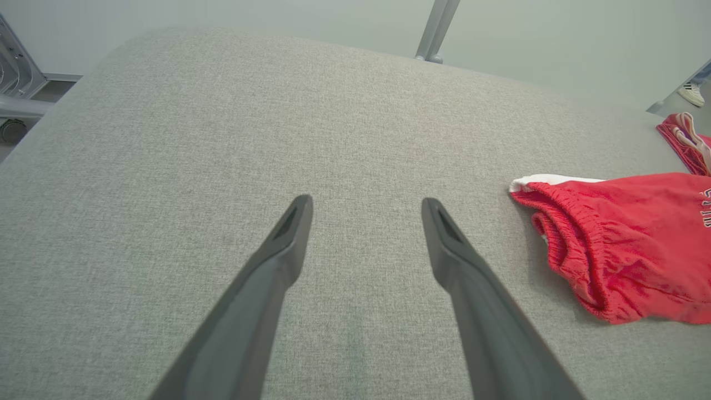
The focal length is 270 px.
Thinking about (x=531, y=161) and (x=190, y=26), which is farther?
(x=190, y=26)

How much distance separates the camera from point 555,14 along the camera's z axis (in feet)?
2.08

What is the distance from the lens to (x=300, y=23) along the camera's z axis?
593 mm

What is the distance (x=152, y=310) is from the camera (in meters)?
0.16

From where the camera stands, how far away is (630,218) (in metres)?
0.22

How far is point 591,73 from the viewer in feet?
2.50

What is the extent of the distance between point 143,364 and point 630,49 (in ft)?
3.84

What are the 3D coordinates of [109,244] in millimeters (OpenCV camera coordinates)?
(-163, 35, 173)

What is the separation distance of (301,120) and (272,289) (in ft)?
0.71

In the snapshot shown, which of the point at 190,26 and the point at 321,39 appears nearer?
the point at 190,26

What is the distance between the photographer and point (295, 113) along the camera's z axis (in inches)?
10.60

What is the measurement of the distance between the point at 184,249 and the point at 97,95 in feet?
0.68

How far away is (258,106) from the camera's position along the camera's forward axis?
0.27 meters

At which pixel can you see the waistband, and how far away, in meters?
(561, 245), 0.211 meters

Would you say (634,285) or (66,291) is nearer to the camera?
(66,291)

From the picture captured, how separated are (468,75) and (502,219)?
25.9 cm

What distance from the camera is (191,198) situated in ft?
0.66

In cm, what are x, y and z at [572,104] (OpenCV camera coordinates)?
(34.7, -13.9, 41.8)
